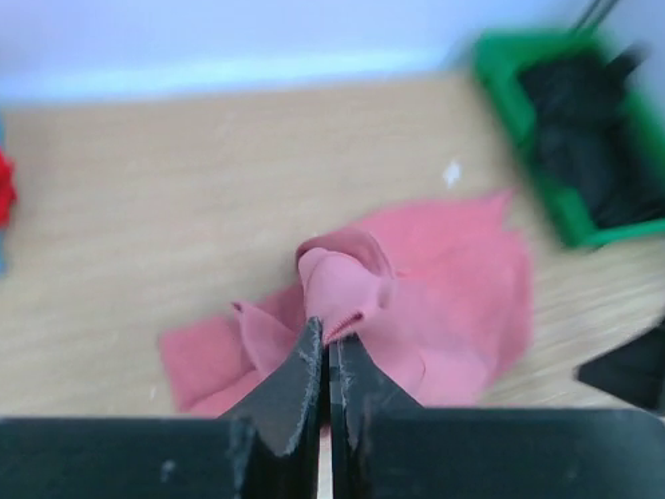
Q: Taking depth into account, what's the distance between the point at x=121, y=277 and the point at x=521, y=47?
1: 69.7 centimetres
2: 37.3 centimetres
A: 1
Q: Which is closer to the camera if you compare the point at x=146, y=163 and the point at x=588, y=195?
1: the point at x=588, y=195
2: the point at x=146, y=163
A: 2
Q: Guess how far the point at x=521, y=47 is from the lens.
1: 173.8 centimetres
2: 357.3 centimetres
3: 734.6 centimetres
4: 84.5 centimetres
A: 4
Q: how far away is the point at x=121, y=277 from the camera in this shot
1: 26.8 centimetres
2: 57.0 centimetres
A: 2
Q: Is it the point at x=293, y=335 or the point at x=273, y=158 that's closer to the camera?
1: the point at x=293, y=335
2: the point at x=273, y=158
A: 1
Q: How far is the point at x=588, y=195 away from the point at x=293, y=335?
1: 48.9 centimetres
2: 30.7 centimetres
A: 1
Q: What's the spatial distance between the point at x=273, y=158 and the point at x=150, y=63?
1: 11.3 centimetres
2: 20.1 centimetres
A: 2
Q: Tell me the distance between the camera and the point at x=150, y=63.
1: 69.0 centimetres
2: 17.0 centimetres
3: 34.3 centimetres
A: 1
